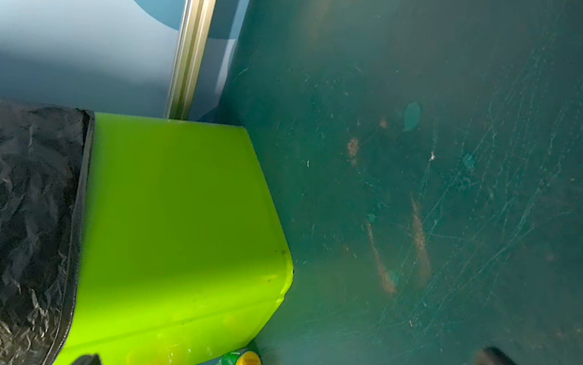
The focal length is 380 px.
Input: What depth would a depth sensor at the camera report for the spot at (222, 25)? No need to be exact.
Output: 21 inches
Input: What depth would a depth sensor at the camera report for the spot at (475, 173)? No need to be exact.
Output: 9 inches
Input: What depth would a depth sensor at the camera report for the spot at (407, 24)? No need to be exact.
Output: 11 inches
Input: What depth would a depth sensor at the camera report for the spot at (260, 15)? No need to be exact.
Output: 19 inches
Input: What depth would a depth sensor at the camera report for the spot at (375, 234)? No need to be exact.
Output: 12 inches
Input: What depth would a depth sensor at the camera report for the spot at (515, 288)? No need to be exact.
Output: 9 inches
